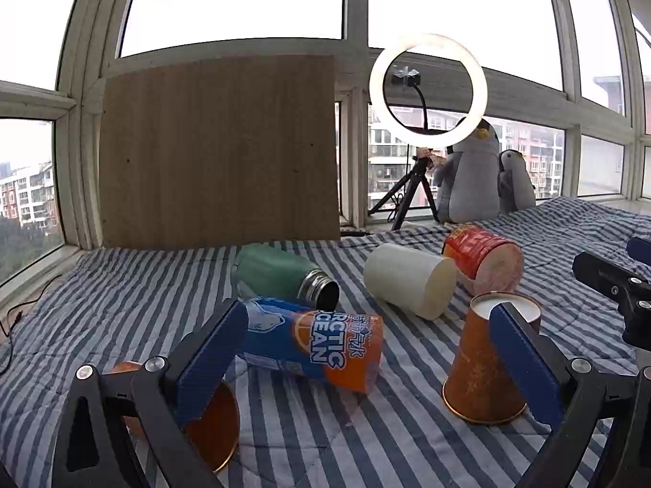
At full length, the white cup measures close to eleven centimetres.
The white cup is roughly seven centimetres across.
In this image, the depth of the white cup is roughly thirty-two centimetres.
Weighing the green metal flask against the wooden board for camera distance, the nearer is the green metal flask.
